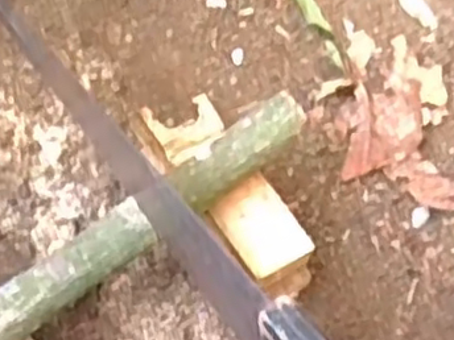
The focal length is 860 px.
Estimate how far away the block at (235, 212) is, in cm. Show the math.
Endpoints: (147, 108), (284, 297)
Real size ~ 17.2 cm
Size in the image = sqrt((284 - 147)**2 + (297 - 108)**2) = 233 px
Depth = focal length * real size / size in the image = 860 * 17.2 / 233 = 63.5 cm
